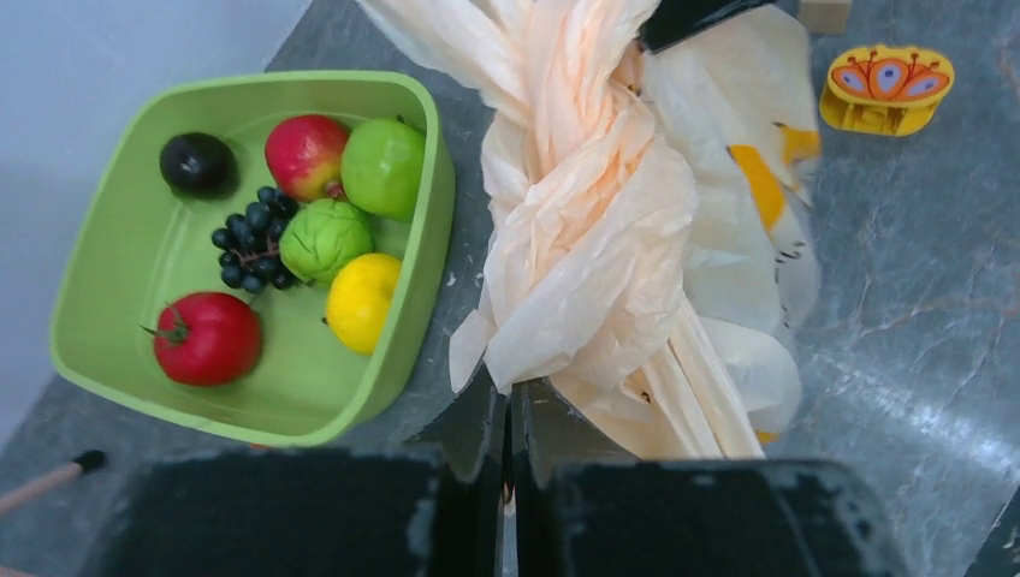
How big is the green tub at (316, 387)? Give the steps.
Physical size: about 28.0 cm
Edges: (210, 431), (309, 72)
Size in pixels = sqrt((309 - 210)^2 + (431 - 72)^2) = 372 px
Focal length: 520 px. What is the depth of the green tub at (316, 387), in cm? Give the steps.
Depth = focal length * physical size / size in pixels = 520 * 28.0 / 372 = 39.1 cm
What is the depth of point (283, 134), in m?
0.417
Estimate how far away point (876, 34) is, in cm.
34.6
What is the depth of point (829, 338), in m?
0.309
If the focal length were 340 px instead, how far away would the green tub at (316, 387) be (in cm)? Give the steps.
Depth = focal length * physical size / size in pixels = 340 * 28.0 / 372 = 25.6 cm
